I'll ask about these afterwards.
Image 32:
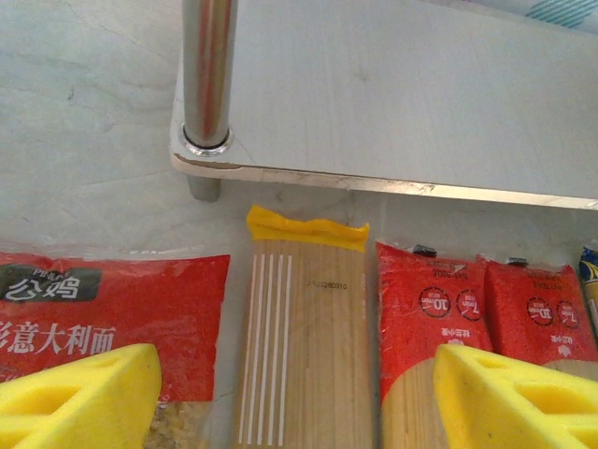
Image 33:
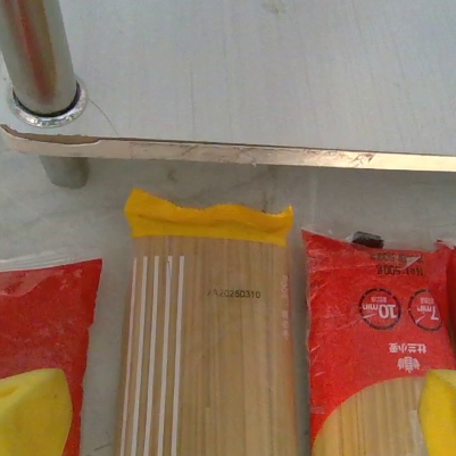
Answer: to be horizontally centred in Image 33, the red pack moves left.
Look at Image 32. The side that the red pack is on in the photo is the right.
